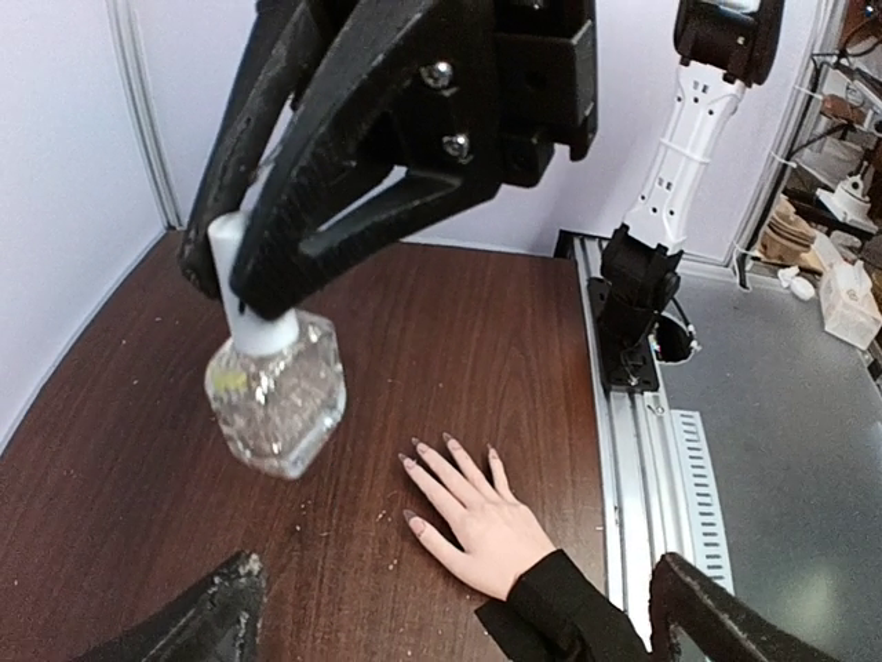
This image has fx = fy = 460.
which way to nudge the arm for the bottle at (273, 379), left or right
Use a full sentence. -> To bring the tool in line with the bottle at (273, 379), nudge it left.
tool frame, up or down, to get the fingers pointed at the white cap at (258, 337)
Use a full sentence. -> In the tool frame, the vertical direction toward the white cap at (258, 337) is up.
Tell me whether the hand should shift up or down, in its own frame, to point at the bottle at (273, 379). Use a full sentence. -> In the end effector's frame, pointing straight at the bottle at (273, 379) requires the gripper to move up.
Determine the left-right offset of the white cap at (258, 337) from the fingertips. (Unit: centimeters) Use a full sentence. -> The lateral offset of the white cap at (258, 337) from the gripper fingertips is 4.4 cm left.
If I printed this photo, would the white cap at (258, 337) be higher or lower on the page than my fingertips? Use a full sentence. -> The white cap at (258, 337) is higher in the photo.
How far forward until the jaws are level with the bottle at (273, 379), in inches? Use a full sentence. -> Ignoring sideways offset, the bottle at (273, 379) is ahead of the fingertips along the gripper's axis by 1.0 in.
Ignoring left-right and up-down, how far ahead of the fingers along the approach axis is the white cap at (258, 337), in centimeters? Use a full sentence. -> In the gripper's forward direction, the gap from the tips to the white cap at (258, 337) measures 2.5 cm.
